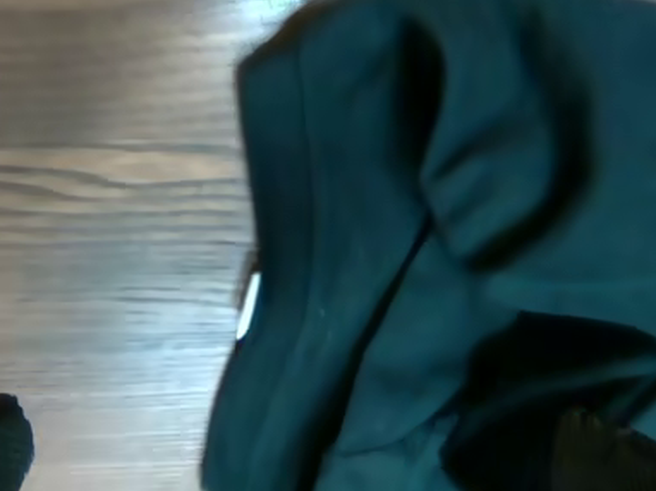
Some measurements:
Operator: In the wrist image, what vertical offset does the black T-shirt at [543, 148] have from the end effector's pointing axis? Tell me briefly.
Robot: It's 1.3 cm up.
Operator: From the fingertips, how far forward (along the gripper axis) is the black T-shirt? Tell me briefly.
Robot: The black T-shirt is 11.2 cm ahead.
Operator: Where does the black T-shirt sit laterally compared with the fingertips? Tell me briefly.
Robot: 8.7 cm right.
